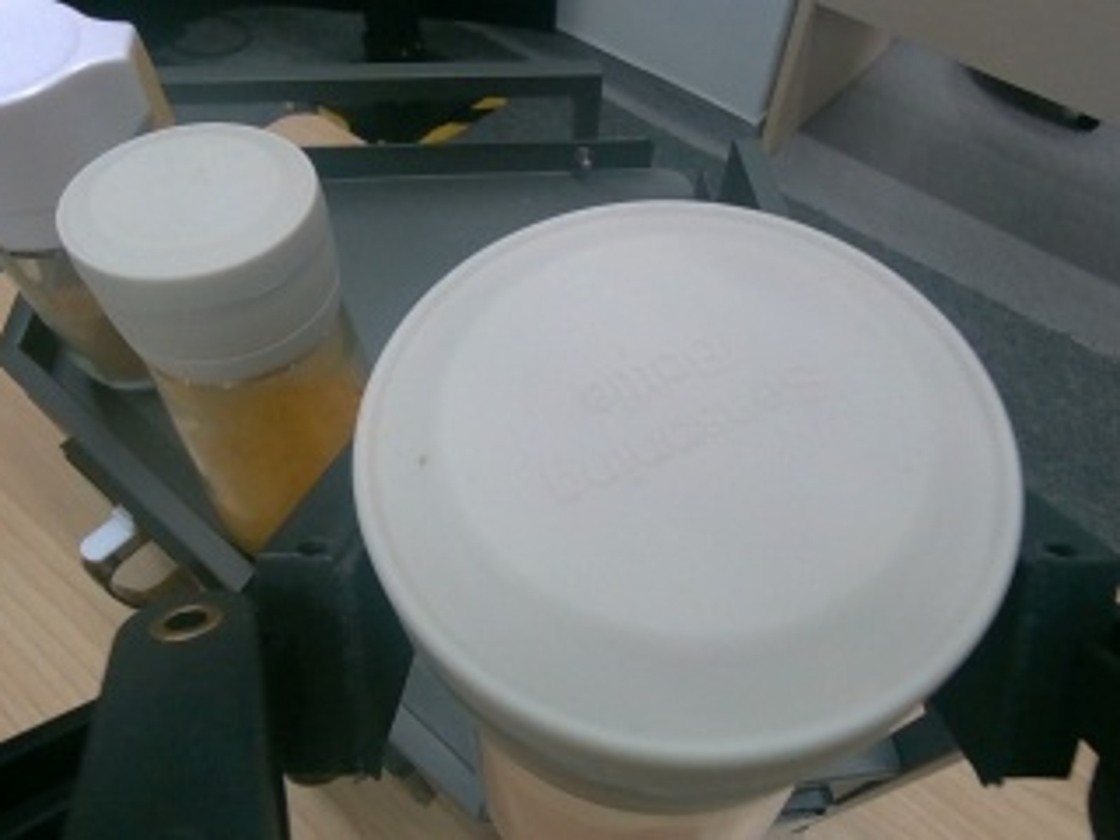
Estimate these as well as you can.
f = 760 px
Input: 40 mm: is the white cap near x=197, y=236 wider than that? (yes/no)
Output: yes
Input: What is the depth value of the white cap near x=197, y=236? In mm, please.
Output: 163
